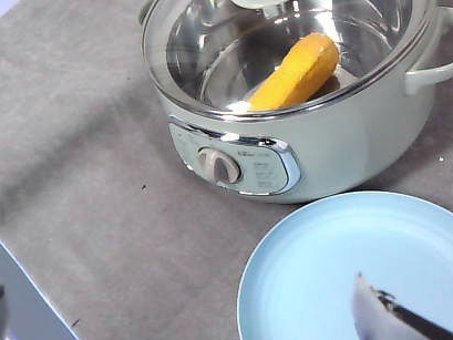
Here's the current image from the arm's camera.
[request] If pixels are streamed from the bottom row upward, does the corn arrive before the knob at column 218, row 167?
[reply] No.
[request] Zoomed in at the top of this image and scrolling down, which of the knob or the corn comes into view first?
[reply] The corn.
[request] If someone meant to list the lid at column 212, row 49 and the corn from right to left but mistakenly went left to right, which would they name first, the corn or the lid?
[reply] The lid.
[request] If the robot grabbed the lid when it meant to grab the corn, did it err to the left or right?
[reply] Left.
